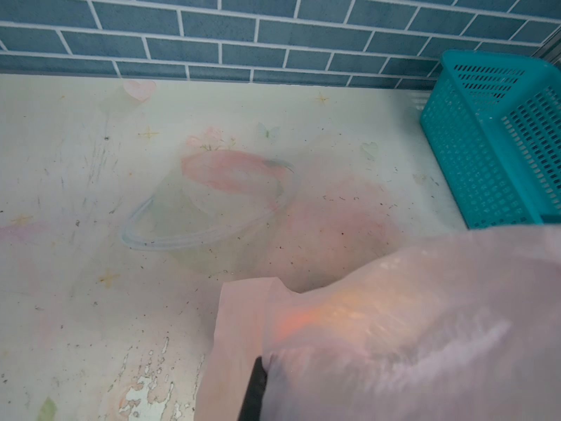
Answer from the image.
What's the camera depth reading for the teal perforated basket at (521, 146), in mm? Roughly is fine. Answer in a sentence.
Answer:
From the look of it, the teal perforated basket at (521, 146) is 534 mm from the camera.
What's the camera depth reading for the point at (451, 166), in mm? Roughly is fine. Answer in a sentence.
Answer:
From the look of it, the point at (451, 166) is 447 mm from the camera.
What's the camera depth reading for the point at (525, 170), in mm? Roughly is fine. Answer in a sentence.
Answer:
From the look of it, the point at (525, 170) is 519 mm from the camera.
What's the camera depth reading for the point at (272, 172), in mm? Roughly is fine. Answer in a sentence.
Answer:
From the look of it, the point at (272, 172) is 394 mm from the camera.
What's the camera depth reading for the point at (391, 91), in mm? Roughly is fine. Answer in a sentence.
Answer:
From the look of it, the point at (391, 91) is 550 mm from the camera.
